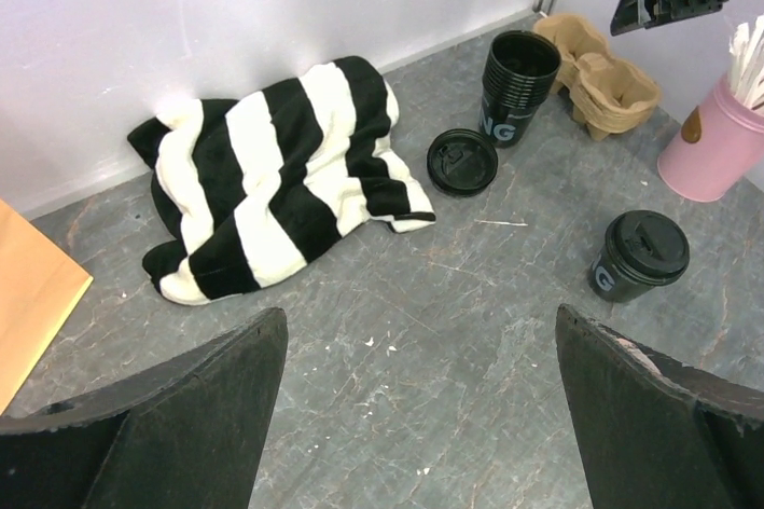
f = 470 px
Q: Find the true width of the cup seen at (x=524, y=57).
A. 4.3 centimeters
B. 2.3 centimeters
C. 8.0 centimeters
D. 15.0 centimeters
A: C
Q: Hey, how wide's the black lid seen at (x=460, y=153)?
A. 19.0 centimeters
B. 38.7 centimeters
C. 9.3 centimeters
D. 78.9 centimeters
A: C
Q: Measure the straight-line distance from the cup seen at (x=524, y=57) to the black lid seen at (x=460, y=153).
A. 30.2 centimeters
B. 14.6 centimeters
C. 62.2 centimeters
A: B
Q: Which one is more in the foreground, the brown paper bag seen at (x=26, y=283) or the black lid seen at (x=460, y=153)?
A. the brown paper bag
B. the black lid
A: A
